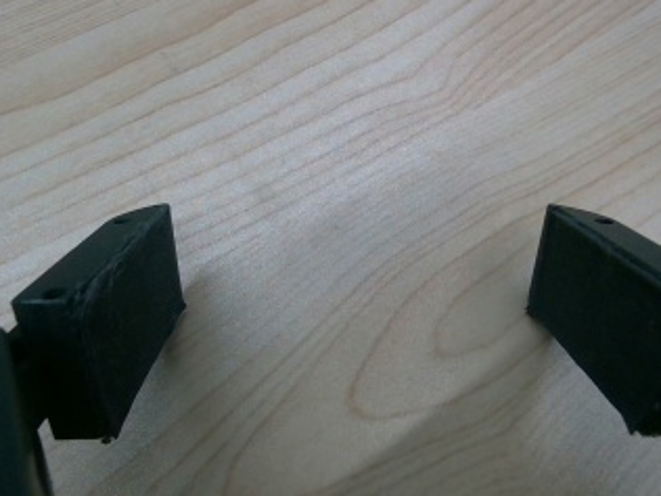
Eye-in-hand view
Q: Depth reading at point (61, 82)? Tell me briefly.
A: Somewhere near 12.7 centimetres.
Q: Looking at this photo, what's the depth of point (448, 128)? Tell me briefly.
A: Roughly 12.2 centimetres.
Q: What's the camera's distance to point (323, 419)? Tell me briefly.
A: Around 9.3 centimetres.
